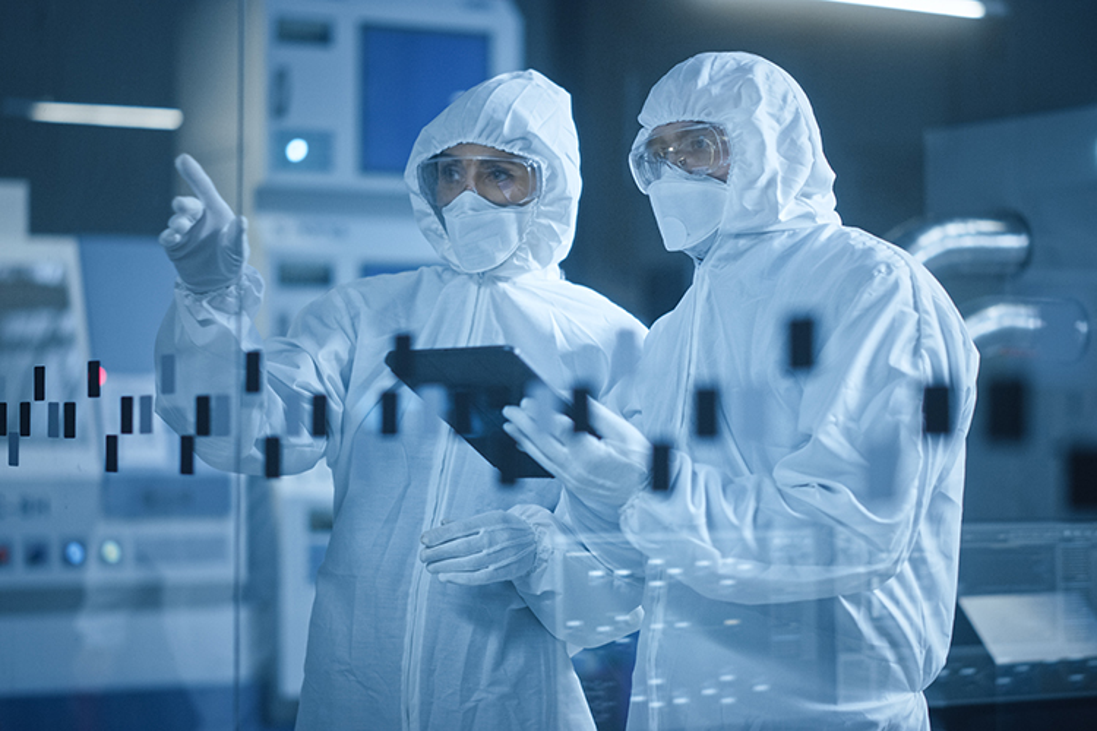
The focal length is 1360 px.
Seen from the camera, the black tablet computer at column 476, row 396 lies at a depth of 178 centimetres.
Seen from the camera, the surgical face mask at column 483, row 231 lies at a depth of 188 centimetres.
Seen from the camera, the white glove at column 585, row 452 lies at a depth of 167 centimetres.
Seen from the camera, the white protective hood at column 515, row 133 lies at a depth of 188 centimetres.
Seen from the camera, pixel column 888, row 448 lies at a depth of 161 centimetres.
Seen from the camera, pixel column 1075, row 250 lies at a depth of 226 centimetres.
